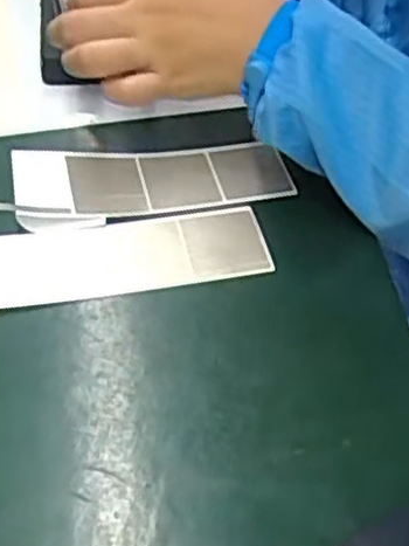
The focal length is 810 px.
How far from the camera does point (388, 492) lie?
1.183 ft

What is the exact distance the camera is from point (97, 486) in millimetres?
367

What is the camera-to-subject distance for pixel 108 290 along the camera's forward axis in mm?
452

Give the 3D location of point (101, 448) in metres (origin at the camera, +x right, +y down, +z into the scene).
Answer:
(-0.048, 0.083, 0.381)

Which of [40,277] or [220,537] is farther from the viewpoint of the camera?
[40,277]

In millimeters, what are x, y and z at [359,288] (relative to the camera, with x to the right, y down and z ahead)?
(88, 9, 452)

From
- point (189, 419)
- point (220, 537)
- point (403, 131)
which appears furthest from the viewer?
point (403, 131)

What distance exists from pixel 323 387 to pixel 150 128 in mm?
227

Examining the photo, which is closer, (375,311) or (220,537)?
(220,537)

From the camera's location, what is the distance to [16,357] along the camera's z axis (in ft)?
1.371

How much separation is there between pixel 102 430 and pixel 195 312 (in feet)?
0.286

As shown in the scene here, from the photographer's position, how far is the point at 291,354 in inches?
16.36

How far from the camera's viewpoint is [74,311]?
1.423 ft

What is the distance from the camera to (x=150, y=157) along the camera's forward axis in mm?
524

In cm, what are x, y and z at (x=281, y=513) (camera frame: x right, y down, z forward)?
(3.5, 10.9, 35.7)

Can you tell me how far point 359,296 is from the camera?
0.448m

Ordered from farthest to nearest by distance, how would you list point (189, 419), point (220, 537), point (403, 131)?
point (403, 131) > point (189, 419) > point (220, 537)

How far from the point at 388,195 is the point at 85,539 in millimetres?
249

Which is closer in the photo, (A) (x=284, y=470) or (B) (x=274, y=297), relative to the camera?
(A) (x=284, y=470)

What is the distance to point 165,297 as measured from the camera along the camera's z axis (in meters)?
0.447

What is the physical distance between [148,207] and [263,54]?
0.370ft

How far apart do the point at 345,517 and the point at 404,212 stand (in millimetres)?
186

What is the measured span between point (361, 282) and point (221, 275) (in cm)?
8.0
